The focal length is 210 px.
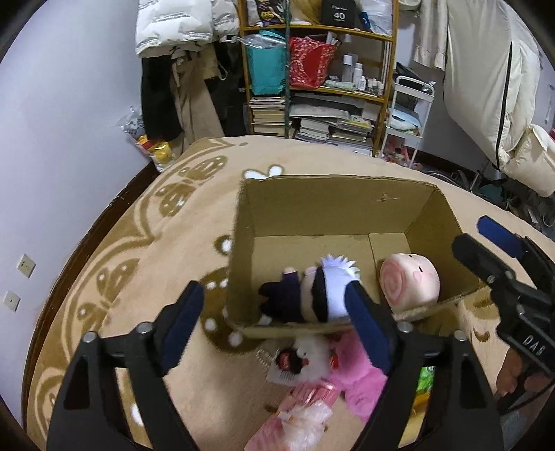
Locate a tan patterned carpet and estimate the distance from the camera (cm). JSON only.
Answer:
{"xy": [139, 264], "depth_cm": 27.8}

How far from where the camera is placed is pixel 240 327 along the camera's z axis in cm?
13.2

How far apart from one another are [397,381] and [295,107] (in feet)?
3.723

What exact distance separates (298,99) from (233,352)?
1.097 metres

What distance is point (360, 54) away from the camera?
797mm

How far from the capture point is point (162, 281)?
263 millimetres

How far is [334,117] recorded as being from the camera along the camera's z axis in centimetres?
94.4

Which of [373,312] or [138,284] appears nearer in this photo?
[373,312]

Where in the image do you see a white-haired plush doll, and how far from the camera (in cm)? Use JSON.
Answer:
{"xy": [323, 288], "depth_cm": 20.5}

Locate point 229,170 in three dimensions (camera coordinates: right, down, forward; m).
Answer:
(-0.092, -0.116, 0.422)

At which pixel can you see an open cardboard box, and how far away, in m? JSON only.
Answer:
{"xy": [347, 205], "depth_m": 0.247}

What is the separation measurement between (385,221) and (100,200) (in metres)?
1.236

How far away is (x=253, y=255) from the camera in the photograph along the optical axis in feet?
0.926

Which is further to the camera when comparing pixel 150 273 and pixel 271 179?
pixel 150 273

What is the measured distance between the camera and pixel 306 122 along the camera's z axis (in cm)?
100.1

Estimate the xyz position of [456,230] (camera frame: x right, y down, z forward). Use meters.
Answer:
(0.207, 0.005, 0.178)

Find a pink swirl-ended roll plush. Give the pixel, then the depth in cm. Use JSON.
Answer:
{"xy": [409, 281], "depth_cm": 18.9}

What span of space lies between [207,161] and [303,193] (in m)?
0.321

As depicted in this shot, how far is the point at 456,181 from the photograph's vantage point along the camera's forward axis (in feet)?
3.321

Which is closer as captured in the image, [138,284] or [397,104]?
[138,284]

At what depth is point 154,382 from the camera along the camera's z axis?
0.043 m
